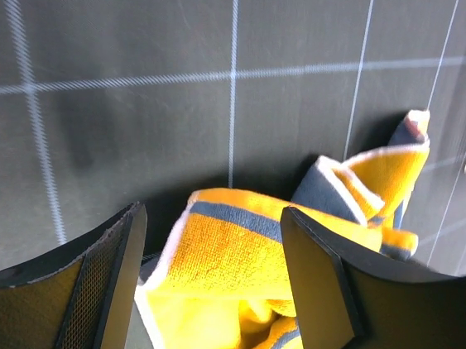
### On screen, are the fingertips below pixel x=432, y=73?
yes

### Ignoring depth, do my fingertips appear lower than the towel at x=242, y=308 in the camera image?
no

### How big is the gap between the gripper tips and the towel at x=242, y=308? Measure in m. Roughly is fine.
0.13

